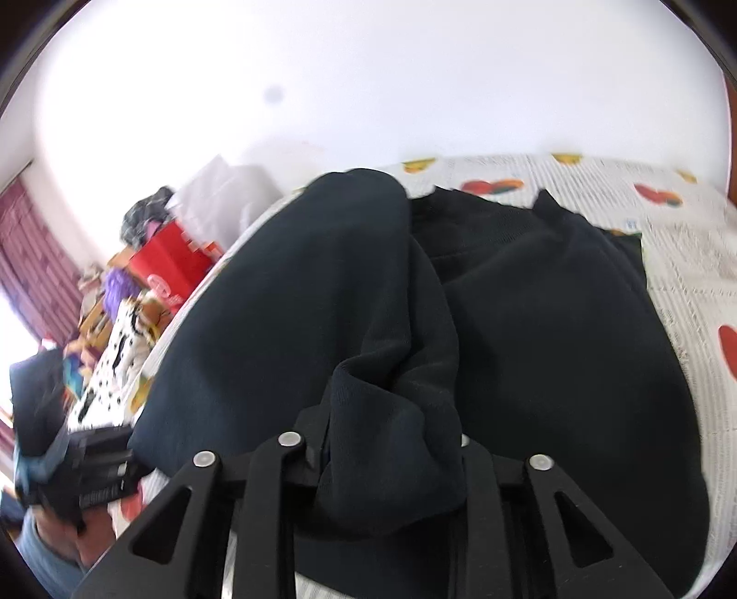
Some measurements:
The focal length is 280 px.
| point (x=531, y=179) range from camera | 28.7 cm |
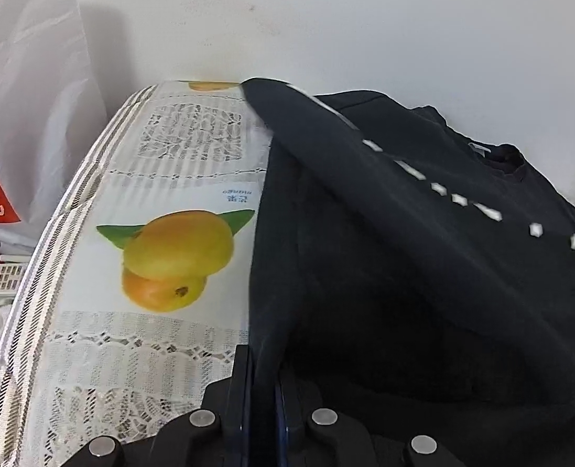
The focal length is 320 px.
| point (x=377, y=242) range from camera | 17.0 cm |
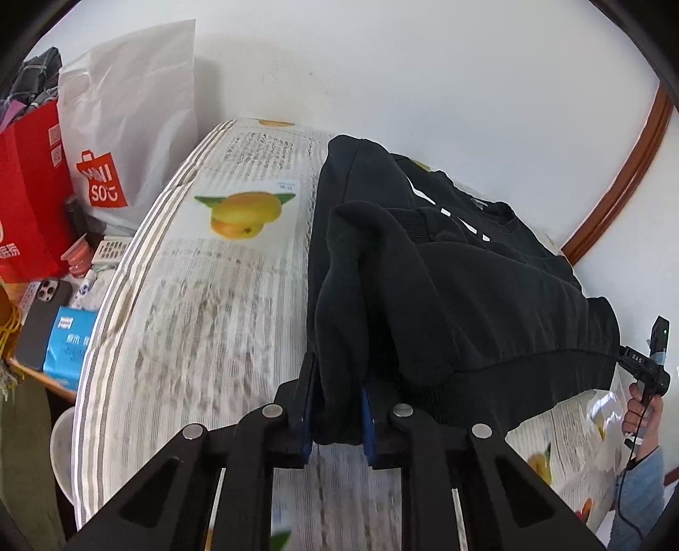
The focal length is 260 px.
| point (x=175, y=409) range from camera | 10.4 cm |
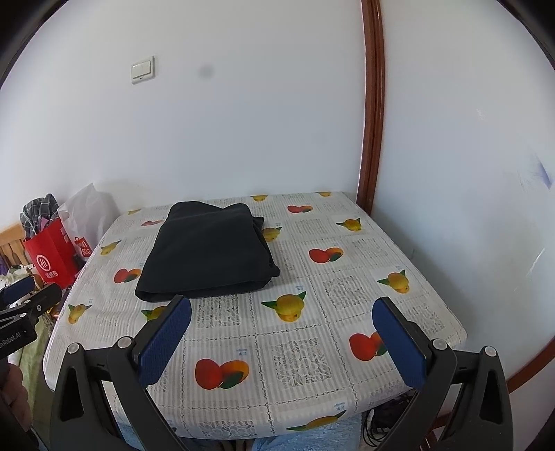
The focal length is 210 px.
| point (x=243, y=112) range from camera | 61.3 cm |
